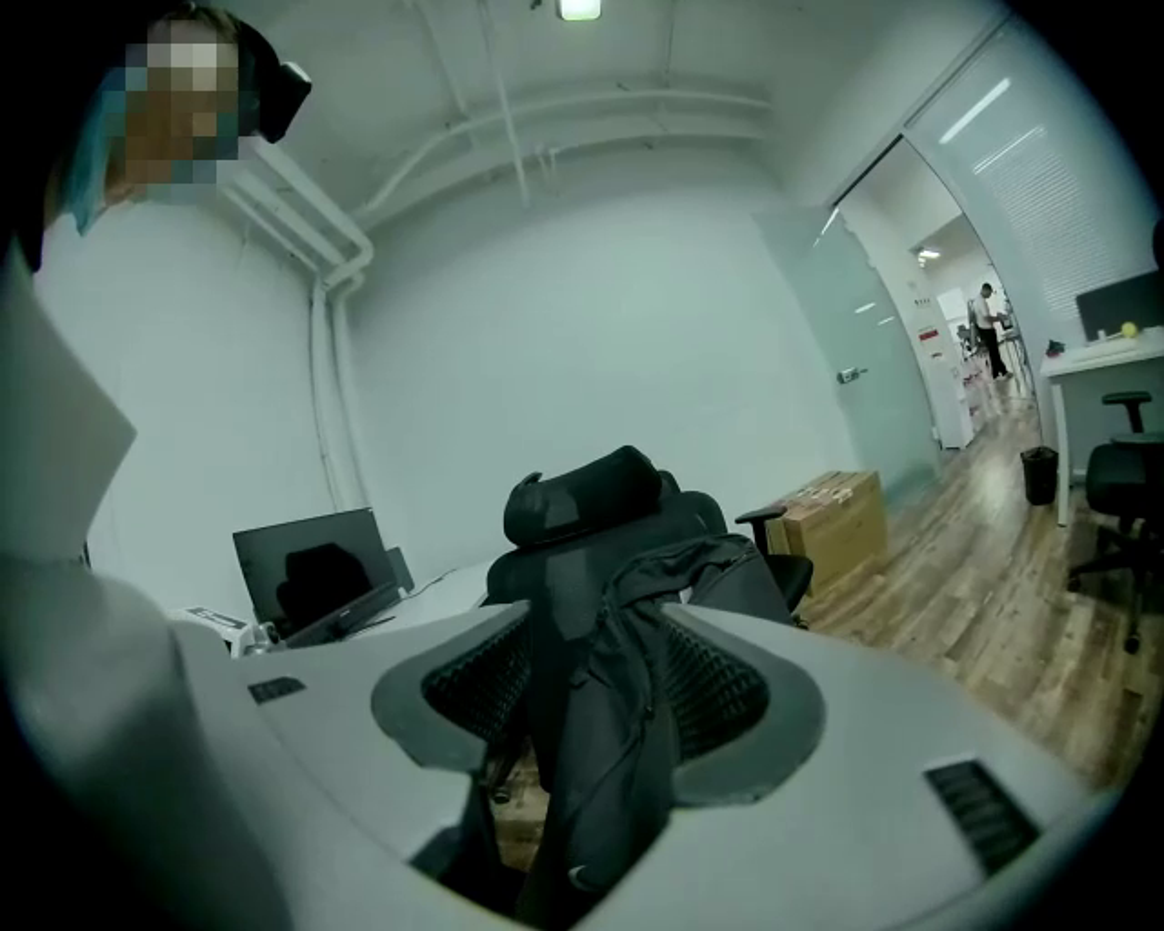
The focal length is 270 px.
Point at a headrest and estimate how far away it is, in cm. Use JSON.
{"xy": [615, 490], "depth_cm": 61.3}
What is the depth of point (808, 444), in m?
1.62
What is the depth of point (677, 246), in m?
1.65
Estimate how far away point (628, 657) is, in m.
0.42
